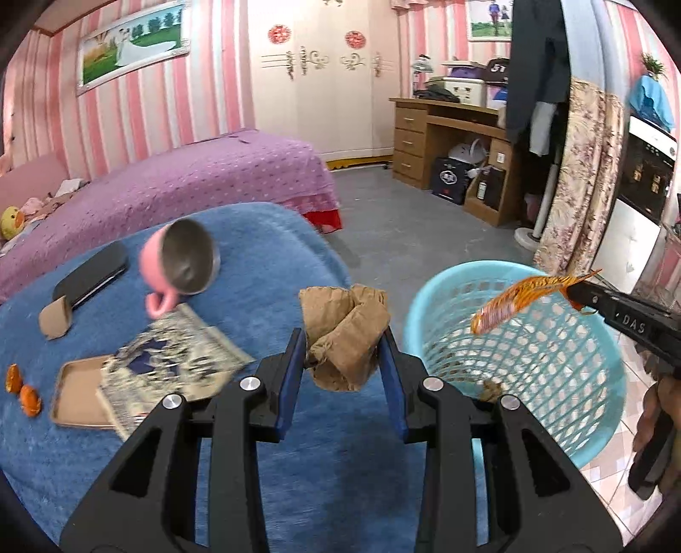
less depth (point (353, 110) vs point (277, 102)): point (277, 102)
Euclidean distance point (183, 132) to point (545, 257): 3.1 meters
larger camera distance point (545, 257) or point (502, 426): point (545, 257)
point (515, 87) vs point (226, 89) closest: point (515, 87)
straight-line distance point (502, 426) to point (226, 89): 3.1 meters
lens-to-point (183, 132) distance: 2.1 meters
